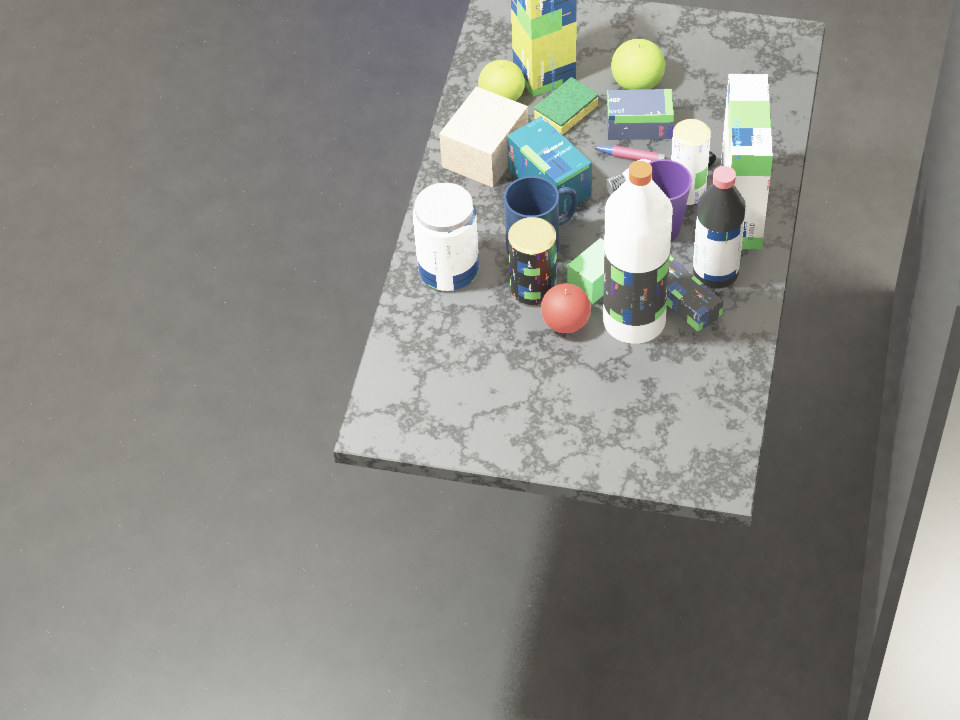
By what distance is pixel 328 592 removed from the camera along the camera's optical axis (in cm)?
329.9

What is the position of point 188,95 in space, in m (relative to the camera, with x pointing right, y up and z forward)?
(-0.586, 0.532, 4.001)

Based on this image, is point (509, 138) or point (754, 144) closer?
point (754, 144)

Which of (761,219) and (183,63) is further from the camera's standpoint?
(183,63)

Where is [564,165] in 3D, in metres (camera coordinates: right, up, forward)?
(0.122, 0.281, 2.876)

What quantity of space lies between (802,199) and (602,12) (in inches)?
30.59

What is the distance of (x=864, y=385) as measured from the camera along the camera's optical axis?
11.518 ft

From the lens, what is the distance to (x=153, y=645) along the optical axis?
3.25m

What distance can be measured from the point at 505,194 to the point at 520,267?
118mm

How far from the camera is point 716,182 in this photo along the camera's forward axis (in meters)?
2.68

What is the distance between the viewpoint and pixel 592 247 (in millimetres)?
2813

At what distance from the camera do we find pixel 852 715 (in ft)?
9.87

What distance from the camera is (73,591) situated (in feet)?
10.89

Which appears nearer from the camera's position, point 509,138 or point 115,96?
point 509,138

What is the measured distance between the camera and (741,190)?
2.76 metres

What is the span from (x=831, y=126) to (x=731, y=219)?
4.112ft

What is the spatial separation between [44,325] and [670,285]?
138.1cm

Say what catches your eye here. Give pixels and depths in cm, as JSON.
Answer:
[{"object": "can", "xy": [692, 154], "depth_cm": 282.6}, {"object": "jar", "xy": [446, 236], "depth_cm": 273.8}]
